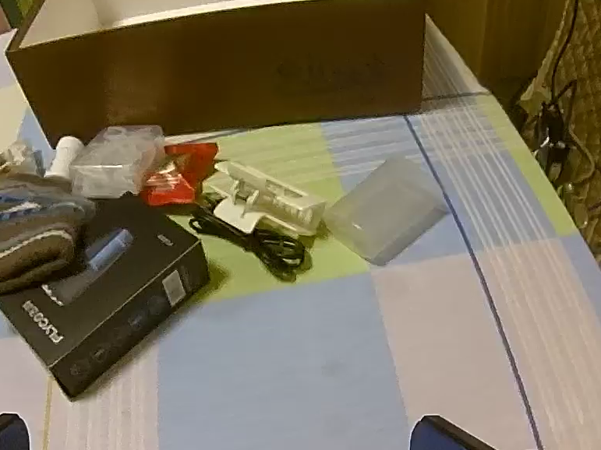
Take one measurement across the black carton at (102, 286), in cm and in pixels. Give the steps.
Actual size ≈ 12.4 cm
Edge pixels: (32, 348), (175, 222)
Size in the image = √((175 - 32)² + (348 - 222)²) = 191 px
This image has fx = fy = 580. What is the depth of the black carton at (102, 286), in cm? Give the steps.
Depth = focal length × actual size / size in the image = 580 × 12.4 / 191 = 37.7 cm
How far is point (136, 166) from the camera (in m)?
0.455
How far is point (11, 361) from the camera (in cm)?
39.9
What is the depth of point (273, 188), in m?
0.422
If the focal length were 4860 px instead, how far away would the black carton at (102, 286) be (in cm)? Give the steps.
Depth = focal length × actual size / size in the image = 4860 × 12.4 / 191 = 315.5 cm
